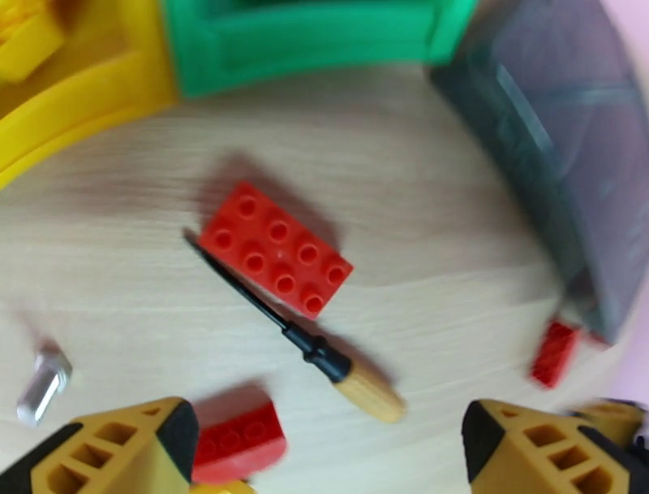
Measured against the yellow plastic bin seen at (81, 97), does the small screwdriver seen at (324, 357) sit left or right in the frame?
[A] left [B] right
[B] right
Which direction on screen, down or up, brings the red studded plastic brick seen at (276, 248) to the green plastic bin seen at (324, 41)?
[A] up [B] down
[A] up
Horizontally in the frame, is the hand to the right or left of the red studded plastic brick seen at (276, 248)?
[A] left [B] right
[B] right
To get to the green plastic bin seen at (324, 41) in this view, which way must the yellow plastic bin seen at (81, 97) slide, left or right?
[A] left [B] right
[B] right
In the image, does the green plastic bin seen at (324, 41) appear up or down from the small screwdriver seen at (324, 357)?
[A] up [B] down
[A] up
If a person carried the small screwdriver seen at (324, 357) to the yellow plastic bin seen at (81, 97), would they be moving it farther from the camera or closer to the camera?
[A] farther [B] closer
[B] closer
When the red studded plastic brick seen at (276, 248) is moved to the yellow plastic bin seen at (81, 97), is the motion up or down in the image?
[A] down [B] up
[B] up
